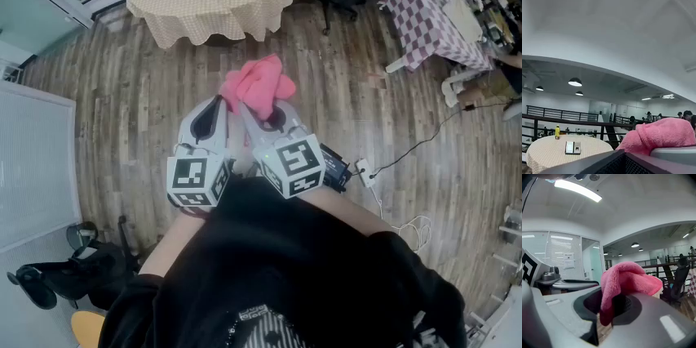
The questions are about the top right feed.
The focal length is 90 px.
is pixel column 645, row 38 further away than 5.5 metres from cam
nope

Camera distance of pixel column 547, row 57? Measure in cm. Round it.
185 centimetres

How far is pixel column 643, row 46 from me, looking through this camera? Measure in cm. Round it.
282 centimetres

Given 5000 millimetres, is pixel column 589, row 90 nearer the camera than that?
nope

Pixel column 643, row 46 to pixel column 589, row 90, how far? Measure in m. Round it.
5.74 metres

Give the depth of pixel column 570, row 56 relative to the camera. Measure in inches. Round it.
79 inches

